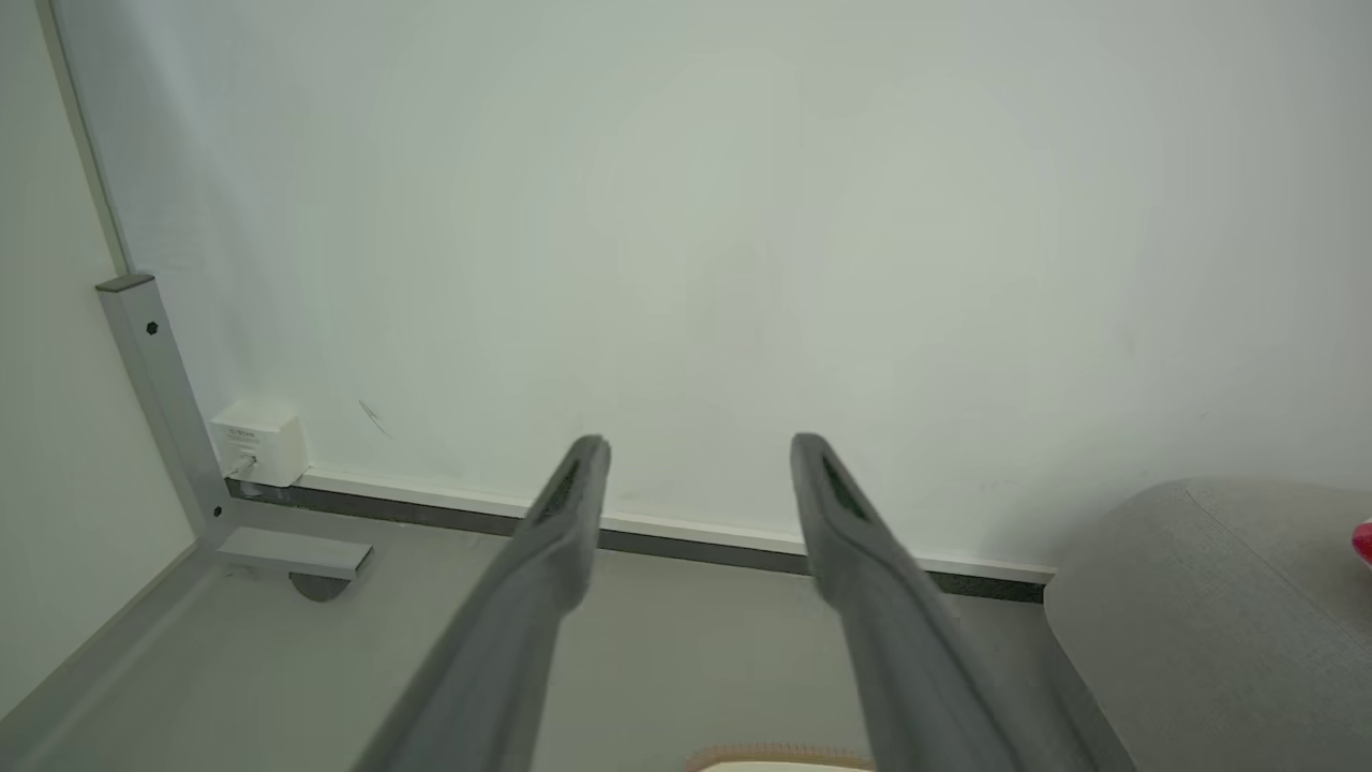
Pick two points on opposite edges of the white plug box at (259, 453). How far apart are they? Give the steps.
Actual span ≈ 10.6 cm
Edge pixels: (259, 402), (259, 483)
Span in pixels = 483 − 402 = 81 px
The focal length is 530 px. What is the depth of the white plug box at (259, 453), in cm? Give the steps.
Depth = focal length × actual span / span in pixels = 530 × 10.6 / 81 = 69.4 cm
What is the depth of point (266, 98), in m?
0.510
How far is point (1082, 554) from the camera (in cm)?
60.6
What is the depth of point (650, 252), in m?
0.571
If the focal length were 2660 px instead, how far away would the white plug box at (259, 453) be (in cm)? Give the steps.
Depth = focal length × actual span / span in pixels = 2660 × 10.6 / 81 = 348.1 cm
